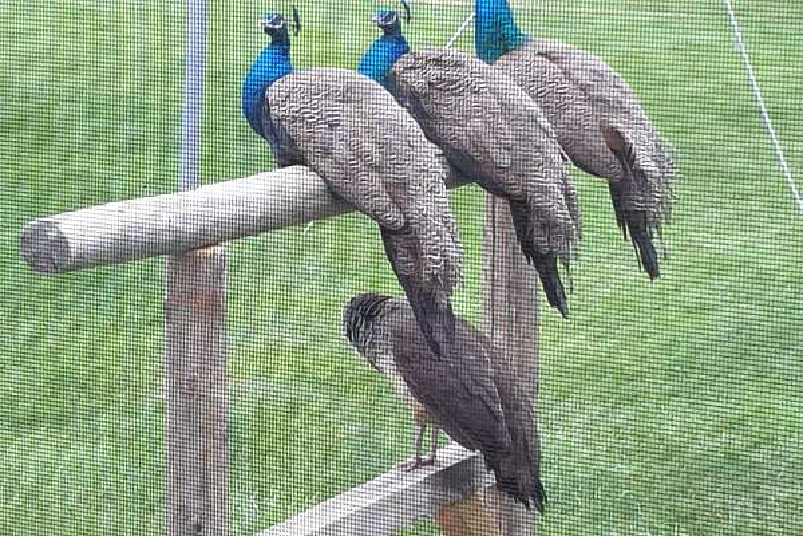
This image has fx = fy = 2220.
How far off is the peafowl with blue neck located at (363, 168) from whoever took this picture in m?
4.35 m
